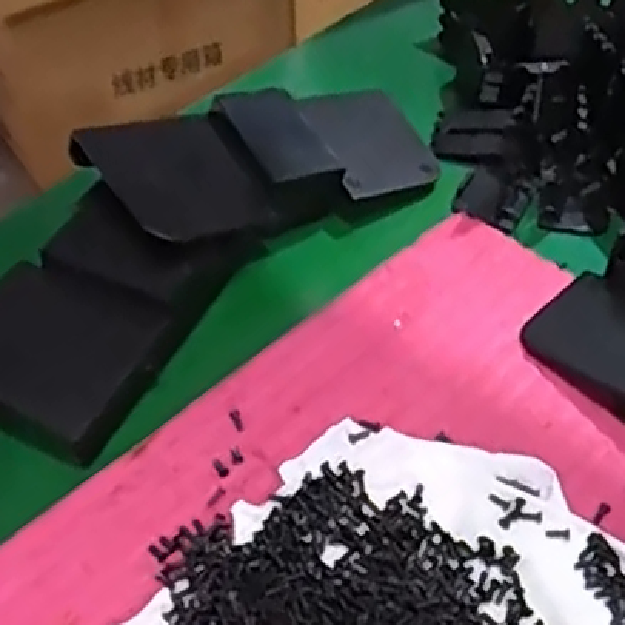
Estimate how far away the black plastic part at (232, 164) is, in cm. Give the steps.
Edge pixels: (118, 199), (415, 129)
Actual size ~ 14.0 cm
Apparent size = sqrt((415 - 118)**2 + (199 - 129)**2) = 305 px
Focal length ~ 960 px
Depth = focal length * actual size / apparent size = 960 * 14.0 / 305 = 44.1 cm
